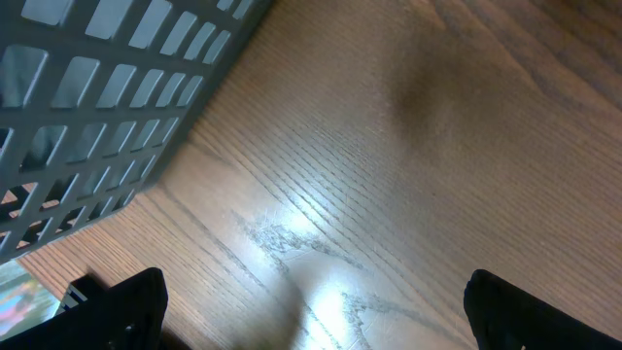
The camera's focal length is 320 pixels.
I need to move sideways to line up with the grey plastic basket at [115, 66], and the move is 9.2 centimeters to the left.
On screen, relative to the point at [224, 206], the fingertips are lower.
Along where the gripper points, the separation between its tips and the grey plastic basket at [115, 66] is 8.2 centimeters.
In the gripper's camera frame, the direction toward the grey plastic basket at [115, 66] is up.
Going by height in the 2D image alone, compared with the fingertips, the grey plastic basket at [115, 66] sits higher.
